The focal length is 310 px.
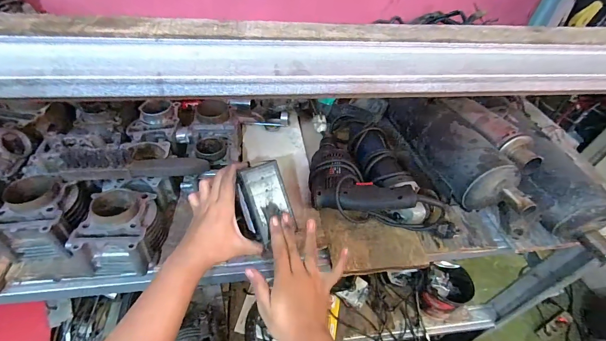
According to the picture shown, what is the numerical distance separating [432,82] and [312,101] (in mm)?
558

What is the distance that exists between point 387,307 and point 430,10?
90.8 cm

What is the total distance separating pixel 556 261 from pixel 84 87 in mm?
1110

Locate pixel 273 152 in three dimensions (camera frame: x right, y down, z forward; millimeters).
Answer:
(-70, -43, 716)

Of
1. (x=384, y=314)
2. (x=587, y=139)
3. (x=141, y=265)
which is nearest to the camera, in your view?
(x=141, y=265)

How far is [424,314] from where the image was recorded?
1.03 m

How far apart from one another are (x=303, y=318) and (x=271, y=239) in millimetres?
113

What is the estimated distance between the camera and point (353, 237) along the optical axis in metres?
0.56

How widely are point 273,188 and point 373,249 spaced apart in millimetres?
223

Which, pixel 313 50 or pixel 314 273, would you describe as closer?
pixel 313 50

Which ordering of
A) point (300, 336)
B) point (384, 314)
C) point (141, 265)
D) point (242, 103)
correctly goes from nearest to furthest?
point (300, 336)
point (141, 265)
point (242, 103)
point (384, 314)

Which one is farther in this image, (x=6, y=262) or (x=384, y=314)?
(x=384, y=314)

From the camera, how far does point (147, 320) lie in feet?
1.20

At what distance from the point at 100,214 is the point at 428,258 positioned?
0.57 m

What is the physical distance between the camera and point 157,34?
232 millimetres

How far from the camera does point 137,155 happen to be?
2.011 feet

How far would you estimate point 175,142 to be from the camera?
2.155 ft

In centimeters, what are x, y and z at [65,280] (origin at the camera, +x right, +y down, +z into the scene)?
(-37.7, 17.4, 48.5)

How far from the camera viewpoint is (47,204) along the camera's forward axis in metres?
0.48

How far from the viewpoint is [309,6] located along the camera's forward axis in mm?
736

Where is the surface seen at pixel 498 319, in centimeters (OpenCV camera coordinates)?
(64.9, 49.3, 101.5)

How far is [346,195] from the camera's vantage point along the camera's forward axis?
55.0 cm

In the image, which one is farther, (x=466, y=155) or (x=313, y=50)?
(x=466, y=155)
